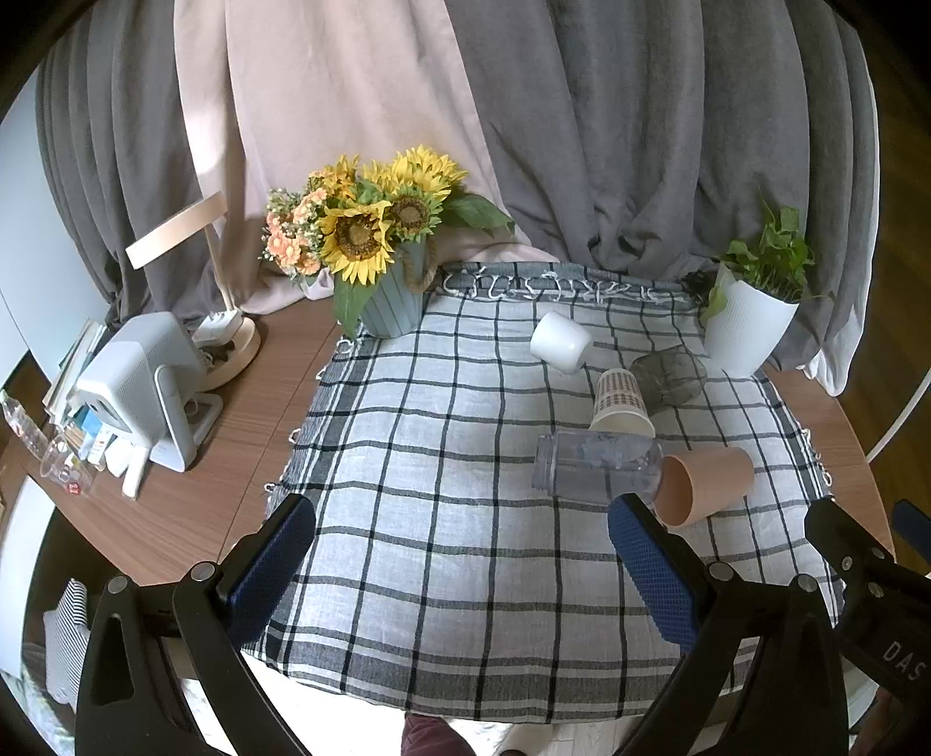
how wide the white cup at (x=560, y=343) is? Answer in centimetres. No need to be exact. approx. 7 centimetres
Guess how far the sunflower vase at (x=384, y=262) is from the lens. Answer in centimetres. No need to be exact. approx. 36 centimetres
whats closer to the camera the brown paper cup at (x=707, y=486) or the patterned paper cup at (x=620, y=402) the brown paper cup
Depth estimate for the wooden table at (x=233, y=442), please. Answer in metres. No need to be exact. approx. 0.42 metres
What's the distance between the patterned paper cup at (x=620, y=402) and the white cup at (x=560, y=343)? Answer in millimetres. approx. 123 millimetres
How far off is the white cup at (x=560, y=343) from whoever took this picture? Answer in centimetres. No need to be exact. approx. 43 centimetres
